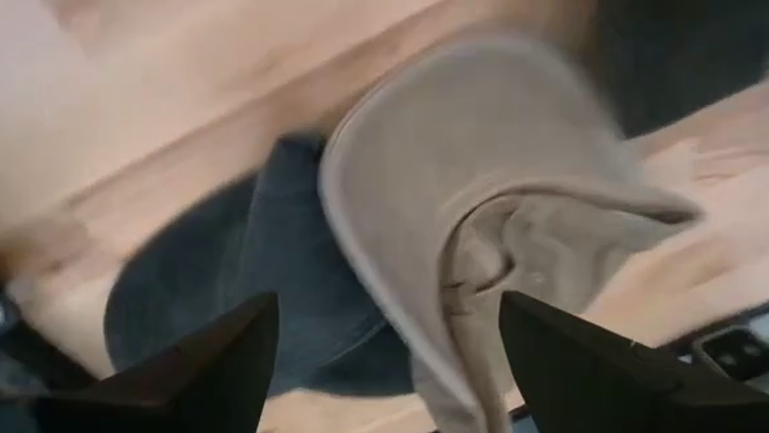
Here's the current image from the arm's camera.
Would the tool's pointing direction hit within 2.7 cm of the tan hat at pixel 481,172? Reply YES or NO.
NO.
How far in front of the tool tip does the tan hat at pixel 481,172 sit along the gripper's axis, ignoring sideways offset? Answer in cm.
Roughly 12.5 cm.
